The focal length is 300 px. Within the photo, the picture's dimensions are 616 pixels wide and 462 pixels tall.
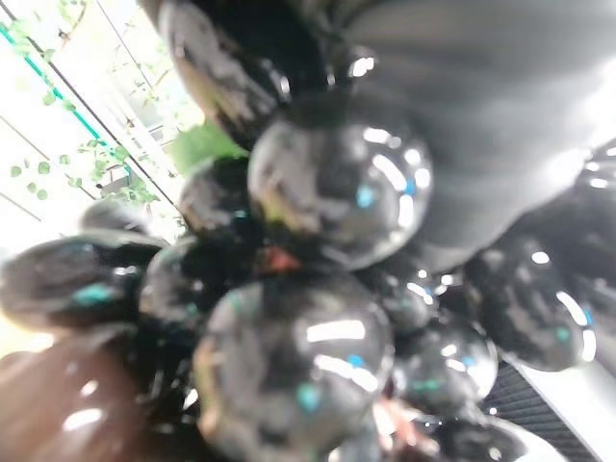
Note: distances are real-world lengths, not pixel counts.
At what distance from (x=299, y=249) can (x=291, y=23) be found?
0.148 feet

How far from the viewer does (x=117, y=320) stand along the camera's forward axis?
7.8cm

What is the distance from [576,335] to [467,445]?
0.130 ft

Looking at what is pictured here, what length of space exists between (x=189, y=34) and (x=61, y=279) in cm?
6.3

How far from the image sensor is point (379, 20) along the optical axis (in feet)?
0.172

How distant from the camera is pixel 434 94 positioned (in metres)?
0.055

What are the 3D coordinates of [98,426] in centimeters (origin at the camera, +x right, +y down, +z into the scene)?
(-4.2, 3.5, 5.8)

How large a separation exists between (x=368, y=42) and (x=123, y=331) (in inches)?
3.34

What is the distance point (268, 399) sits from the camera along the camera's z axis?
0.180 feet

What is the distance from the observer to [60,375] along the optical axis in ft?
0.185

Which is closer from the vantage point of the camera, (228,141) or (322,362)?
(322,362)

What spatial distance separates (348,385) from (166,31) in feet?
0.274

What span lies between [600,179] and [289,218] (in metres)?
0.078

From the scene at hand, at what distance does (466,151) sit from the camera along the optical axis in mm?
57

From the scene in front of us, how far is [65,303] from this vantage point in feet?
0.231

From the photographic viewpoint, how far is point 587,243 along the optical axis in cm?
7.5

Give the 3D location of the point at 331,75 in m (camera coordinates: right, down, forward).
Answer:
(0.004, -0.037, 0.064)

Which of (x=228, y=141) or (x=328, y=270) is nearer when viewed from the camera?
(x=328, y=270)

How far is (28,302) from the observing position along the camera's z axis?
0.218 feet

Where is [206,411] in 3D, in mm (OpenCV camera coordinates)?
(-22, 33, 61)
